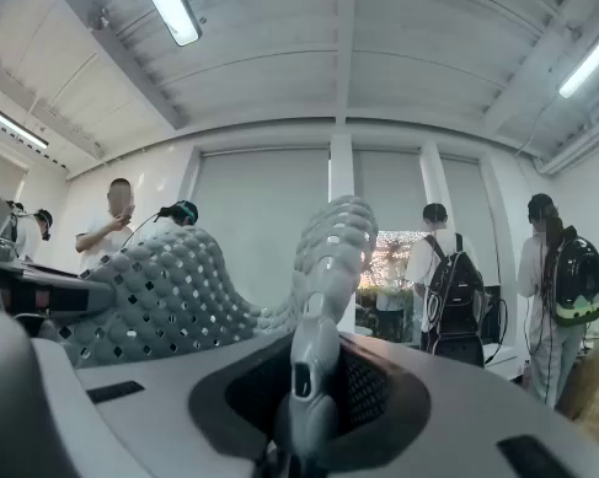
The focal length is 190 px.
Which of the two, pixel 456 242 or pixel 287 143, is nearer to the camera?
pixel 456 242

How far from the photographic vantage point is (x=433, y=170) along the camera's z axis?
4.707 ft

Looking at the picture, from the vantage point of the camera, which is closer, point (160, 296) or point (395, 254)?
point (160, 296)

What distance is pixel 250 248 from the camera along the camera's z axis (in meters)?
1.651

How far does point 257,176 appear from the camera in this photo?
5.899 ft

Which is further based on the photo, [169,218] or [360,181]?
[360,181]

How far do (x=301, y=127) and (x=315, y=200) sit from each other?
0.758 metres

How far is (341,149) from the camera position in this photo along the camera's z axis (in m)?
1.618

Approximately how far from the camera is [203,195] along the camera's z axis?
184.6 centimetres

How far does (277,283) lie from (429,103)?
7.426 ft

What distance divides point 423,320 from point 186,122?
2.877 m

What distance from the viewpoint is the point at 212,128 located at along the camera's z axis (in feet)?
5.646

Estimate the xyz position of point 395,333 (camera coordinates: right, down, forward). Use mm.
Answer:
(895, 905, 1503)

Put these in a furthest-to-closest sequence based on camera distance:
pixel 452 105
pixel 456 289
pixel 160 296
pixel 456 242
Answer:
pixel 452 105, pixel 456 242, pixel 456 289, pixel 160 296

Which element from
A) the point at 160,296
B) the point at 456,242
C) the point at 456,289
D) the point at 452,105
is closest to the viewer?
the point at 160,296

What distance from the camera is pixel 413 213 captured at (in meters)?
1.522

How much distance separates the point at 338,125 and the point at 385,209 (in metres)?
0.930

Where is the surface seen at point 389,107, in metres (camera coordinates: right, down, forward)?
(0.839, -1.280, 1.440)

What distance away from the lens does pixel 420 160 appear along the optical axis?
63.61 inches

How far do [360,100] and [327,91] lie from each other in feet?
1.087

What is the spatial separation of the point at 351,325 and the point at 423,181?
1.520m

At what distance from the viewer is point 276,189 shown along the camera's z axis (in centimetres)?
173.7

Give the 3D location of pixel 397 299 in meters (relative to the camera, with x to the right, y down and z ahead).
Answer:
(0.908, 0.566, 1.535)
